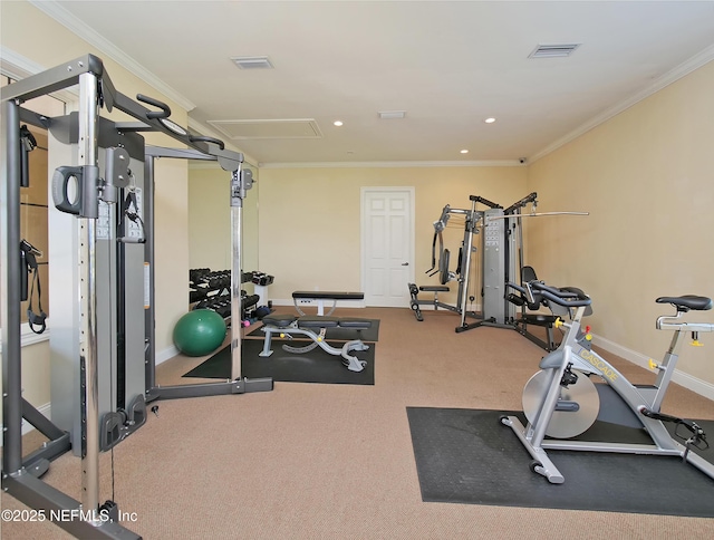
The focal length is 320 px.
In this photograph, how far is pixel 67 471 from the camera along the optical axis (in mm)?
1588

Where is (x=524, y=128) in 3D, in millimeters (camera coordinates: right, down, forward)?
(2158, -1814, 4105)

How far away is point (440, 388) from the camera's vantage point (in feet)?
8.52

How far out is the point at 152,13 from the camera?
82.0 inches

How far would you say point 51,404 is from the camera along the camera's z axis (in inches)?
70.9

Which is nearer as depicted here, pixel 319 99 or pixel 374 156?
pixel 319 99

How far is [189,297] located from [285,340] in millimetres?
1207

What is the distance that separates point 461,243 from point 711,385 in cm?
366

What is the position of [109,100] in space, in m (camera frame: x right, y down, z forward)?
(-0.93, -0.64, 1.21)

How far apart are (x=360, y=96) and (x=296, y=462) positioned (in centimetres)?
319

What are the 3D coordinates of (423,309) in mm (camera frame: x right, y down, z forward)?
(1222, 729, 5883)

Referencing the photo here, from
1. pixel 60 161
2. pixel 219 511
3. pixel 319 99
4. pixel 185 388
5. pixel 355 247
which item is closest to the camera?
pixel 219 511

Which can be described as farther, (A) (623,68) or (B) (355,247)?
(B) (355,247)

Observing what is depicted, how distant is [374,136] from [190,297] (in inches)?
125

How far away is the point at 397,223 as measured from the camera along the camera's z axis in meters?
5.93

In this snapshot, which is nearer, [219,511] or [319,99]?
[219,511]

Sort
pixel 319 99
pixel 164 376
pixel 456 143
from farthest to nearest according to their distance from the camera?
1. pixel 456 143
2. pixel 319 99
3. pixel 164 376

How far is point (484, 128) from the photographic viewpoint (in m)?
4.11

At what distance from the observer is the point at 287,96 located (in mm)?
3229

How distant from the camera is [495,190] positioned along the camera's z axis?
5.70 metres

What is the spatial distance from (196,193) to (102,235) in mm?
3997

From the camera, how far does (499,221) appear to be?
459cm

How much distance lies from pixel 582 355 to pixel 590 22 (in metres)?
2.18
